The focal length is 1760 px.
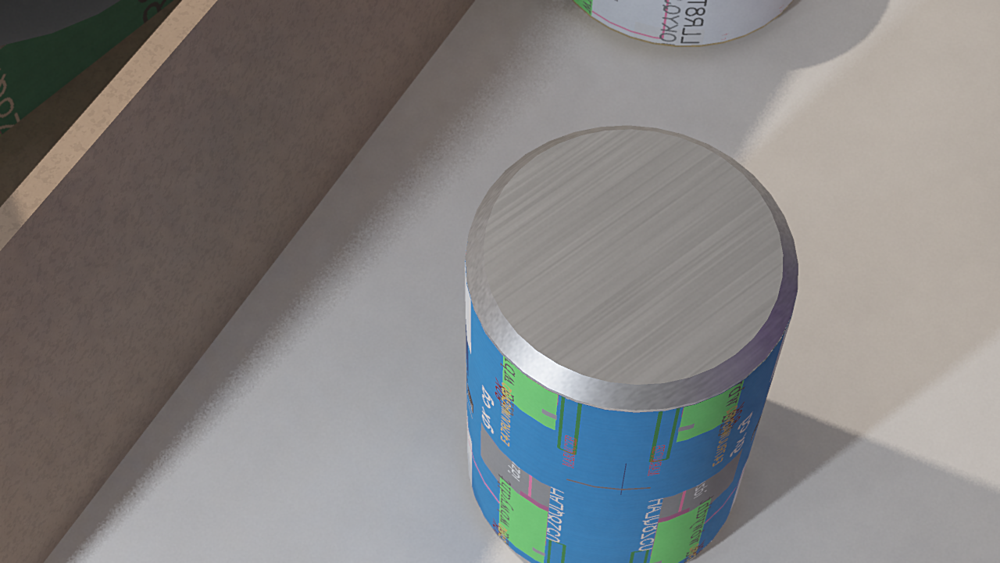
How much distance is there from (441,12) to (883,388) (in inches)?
6.92

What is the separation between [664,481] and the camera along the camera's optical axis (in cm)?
40.5

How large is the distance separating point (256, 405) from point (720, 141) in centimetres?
16.3

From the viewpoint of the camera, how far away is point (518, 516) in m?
0.442

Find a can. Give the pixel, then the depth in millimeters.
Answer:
[620, 343], 375 millimeters

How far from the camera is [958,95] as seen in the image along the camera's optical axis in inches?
21.54

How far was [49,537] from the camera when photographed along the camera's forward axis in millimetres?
461

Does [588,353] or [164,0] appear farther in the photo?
[164,0]

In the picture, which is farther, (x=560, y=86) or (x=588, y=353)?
(x=560, y=86)

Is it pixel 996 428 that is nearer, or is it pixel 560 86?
pixel 996 428

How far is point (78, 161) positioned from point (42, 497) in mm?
104

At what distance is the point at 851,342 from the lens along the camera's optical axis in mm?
502

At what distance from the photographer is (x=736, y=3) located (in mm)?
536

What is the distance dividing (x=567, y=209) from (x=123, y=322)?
0.123m

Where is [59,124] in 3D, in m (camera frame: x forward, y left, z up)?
(0.534, 0.134, 0.048)

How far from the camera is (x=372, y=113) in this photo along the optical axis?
52.9 centimetres

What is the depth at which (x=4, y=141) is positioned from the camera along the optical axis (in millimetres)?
531

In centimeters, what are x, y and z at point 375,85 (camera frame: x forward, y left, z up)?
(52.1, 3.7, 5.8)
